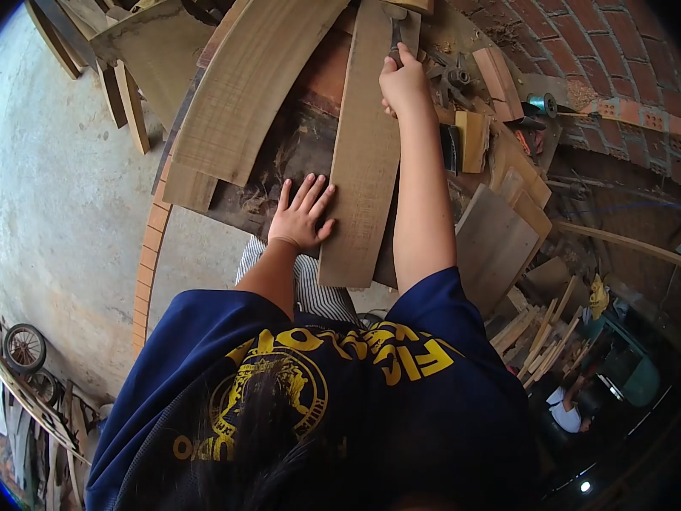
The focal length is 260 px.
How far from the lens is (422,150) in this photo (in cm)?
28.2

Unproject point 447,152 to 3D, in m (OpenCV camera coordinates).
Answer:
(0.226, -0.216, 0.488)

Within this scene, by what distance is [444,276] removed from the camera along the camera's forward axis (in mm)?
301

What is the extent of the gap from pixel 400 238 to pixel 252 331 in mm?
219

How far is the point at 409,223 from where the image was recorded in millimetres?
318

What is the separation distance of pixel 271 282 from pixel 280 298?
24 mm

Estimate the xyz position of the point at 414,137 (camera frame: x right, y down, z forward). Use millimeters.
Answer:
(88, -140, 280)

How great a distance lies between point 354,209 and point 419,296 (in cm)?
24.8

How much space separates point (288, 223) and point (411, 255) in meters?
0.245

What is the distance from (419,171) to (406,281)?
142 millimetres

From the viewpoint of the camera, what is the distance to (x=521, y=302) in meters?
1.318

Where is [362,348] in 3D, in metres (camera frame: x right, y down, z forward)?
(0.021, 0.086, 0.234)

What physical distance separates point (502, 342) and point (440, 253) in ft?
4.495

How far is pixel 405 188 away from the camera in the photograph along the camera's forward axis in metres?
0.315

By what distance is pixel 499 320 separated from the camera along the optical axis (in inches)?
79.80

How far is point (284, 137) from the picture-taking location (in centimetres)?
43.3

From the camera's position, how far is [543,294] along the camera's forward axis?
1.386m

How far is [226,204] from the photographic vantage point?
46.3 cm
